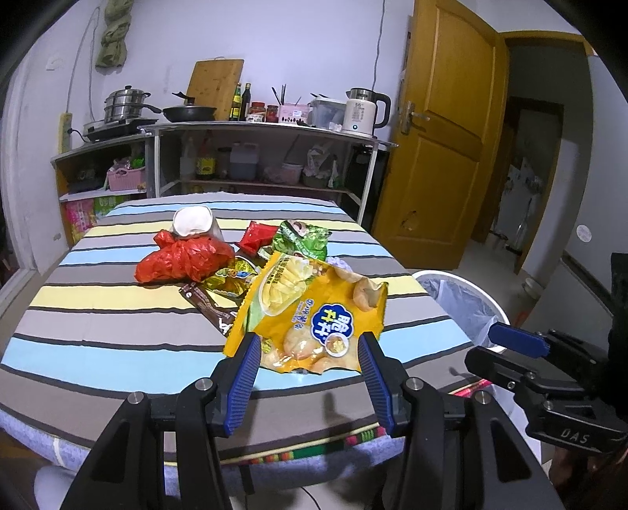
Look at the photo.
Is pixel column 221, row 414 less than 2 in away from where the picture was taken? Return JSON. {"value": false}
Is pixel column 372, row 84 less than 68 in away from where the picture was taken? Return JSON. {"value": true}
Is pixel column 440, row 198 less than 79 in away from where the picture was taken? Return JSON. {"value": true}
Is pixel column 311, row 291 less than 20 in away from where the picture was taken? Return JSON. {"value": true}
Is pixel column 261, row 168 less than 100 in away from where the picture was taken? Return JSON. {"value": true}
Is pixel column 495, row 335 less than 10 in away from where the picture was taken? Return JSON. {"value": true}
